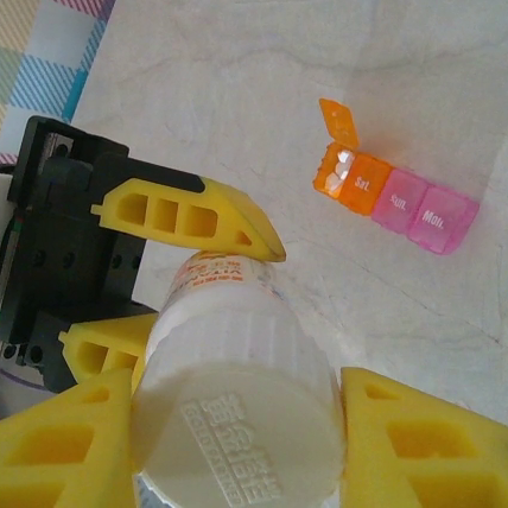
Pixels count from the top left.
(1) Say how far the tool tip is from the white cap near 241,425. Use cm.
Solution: 1.2 centimeters
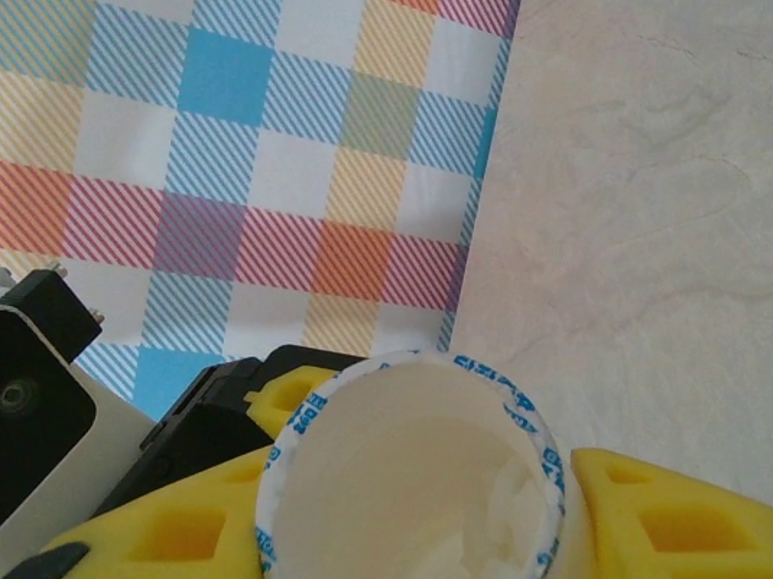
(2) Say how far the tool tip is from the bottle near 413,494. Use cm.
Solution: 1.5 centimeters
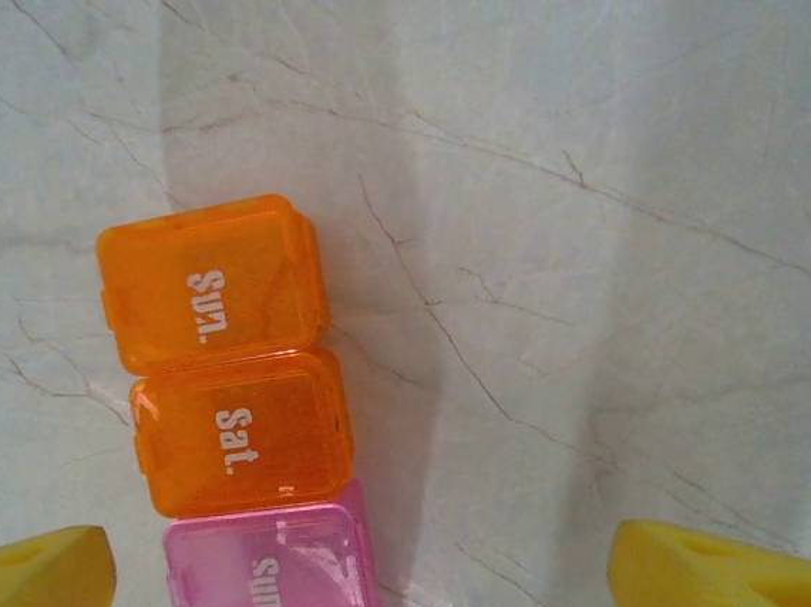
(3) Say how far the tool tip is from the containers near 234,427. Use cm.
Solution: 3.2 centimeters
